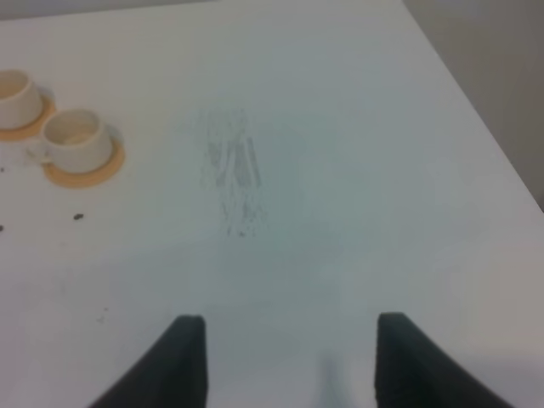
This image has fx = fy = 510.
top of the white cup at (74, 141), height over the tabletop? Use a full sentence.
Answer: The top of the white cup at (74, 141) is 46 millimeters above the tabletop.
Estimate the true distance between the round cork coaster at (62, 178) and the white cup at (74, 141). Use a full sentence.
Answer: distance from the round cork coaster at (62, 178) to the white cup at (74, 141) is roughly 42 millimeters
